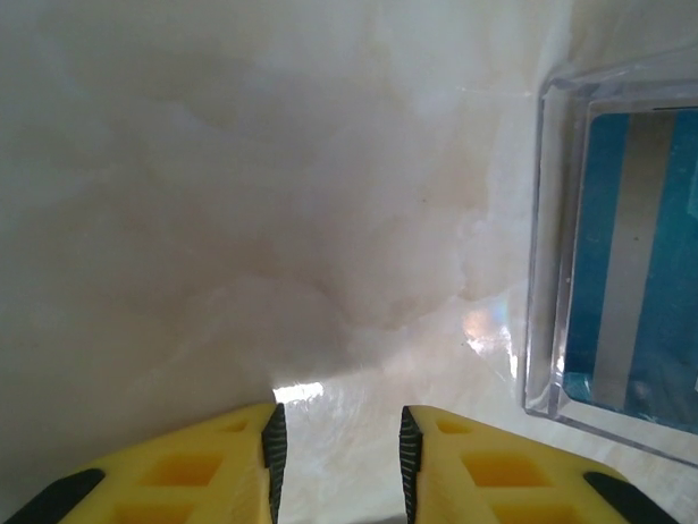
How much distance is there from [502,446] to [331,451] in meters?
0.05

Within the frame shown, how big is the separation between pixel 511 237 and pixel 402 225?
3.8 cm

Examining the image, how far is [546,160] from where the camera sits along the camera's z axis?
11.6 cm

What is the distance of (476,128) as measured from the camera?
9.9cm

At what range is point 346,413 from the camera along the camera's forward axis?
104 mm

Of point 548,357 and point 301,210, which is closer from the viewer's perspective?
point 301,210

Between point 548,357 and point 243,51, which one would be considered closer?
point 243,51

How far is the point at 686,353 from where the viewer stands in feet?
0.39

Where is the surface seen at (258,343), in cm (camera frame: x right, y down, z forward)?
(-1.7, 1.5, 8.5)

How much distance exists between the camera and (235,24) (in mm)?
65

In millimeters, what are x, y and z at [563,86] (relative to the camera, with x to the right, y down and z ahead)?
(53, -43, 111)

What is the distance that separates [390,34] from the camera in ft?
0.26

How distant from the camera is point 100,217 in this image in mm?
63

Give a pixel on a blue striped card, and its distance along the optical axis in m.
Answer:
(620,270), 0.122 m

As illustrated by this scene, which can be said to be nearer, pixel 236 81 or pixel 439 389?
pixel 236 81

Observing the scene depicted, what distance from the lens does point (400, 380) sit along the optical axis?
0.11m

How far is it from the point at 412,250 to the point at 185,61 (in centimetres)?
5.8

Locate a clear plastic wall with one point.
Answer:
[552, 247]

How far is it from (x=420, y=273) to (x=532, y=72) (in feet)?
0.18
